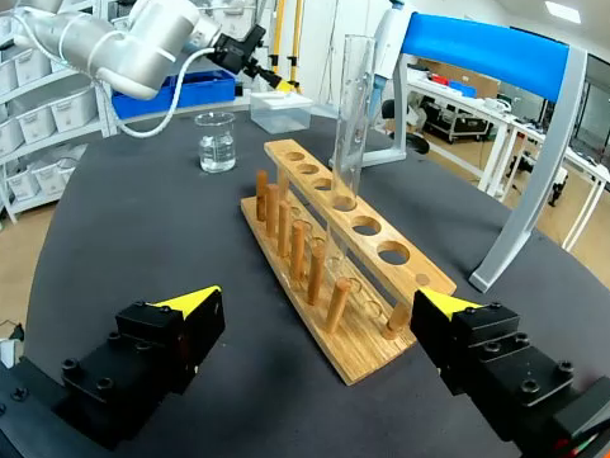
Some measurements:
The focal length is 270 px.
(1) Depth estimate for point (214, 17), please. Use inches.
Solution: 46.4 in, roughly.
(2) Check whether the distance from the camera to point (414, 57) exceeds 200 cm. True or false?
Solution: true
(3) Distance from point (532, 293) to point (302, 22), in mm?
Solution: 2570 mm or so.
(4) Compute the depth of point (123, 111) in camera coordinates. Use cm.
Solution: I'd estimate 127.3 cm.
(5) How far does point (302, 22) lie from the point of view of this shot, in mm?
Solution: I'd say 1888 mm.
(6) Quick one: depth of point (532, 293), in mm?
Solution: I'd say 227 mm.
